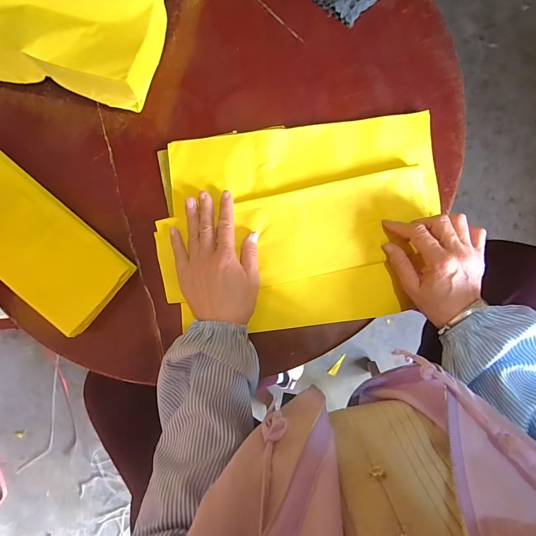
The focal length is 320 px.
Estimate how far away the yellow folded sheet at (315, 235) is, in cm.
41.8
